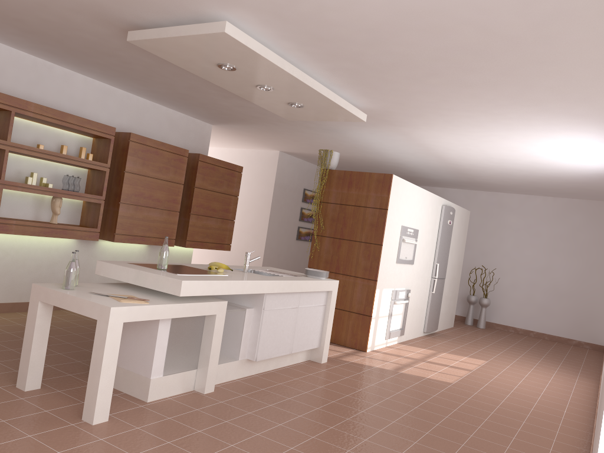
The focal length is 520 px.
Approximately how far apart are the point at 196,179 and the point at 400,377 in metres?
3.47

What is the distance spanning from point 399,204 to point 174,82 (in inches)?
111

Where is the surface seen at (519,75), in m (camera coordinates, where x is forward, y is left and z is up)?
(3.61, -1.50, 1.04)

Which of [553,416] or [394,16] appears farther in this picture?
[553,416]

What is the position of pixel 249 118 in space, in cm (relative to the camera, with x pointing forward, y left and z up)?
(645, 64, 133)

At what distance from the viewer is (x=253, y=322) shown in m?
4.14

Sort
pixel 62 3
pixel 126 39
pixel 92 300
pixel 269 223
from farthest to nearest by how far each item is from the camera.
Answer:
pixel 269 223 → pixel 126 39 → pixel 62 3 → pixel 92 300

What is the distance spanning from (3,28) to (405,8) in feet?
11.0

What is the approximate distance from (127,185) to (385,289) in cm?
311

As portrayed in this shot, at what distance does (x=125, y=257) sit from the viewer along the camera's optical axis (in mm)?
6256

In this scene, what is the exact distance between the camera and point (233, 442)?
2.89 metres

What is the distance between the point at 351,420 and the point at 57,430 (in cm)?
181

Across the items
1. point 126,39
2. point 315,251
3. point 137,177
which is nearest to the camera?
point 126,39

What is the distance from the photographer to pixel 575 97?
3.88 meters

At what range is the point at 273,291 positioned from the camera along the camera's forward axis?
4.12 metres

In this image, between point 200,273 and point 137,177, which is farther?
point 137,177

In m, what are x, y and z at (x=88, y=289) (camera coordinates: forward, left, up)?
(3.31, 1.35, -0.40)

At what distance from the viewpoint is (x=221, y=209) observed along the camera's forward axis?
23.2ft

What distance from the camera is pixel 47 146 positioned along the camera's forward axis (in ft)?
17.0

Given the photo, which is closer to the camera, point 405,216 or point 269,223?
point 405,216

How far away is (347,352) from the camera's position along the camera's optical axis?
5.65 meters

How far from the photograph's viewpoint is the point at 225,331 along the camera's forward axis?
3.88 metres

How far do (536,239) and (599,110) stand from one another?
5684 millimetres
